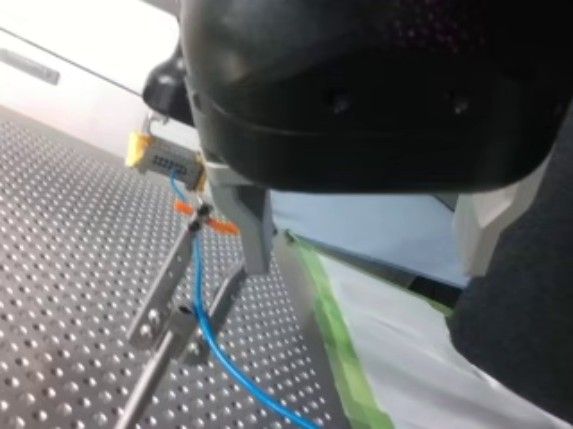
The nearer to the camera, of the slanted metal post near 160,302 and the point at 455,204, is the slanted metal post near 160,302.
